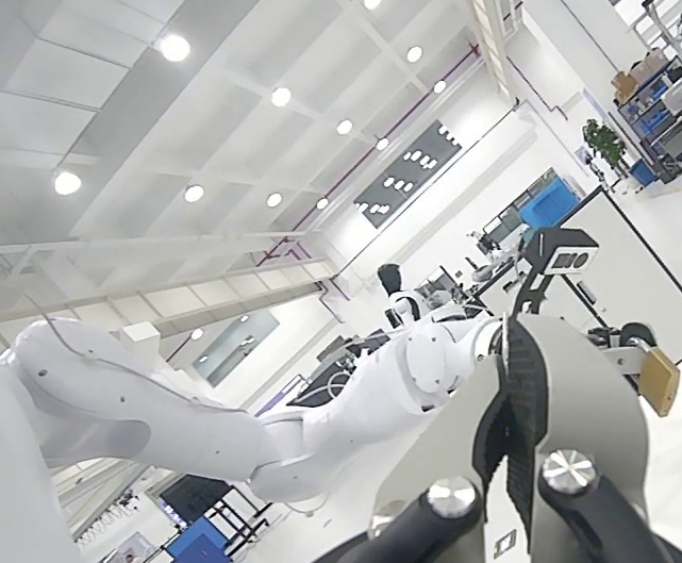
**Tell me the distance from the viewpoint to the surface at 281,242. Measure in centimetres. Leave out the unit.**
664.0

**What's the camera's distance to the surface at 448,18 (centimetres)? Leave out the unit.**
604.3

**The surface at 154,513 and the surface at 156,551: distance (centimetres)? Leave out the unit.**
35.0

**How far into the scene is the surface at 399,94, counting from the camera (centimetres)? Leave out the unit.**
644.6

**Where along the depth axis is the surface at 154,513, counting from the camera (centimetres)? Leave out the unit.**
476.9

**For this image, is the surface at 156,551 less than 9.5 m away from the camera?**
yes

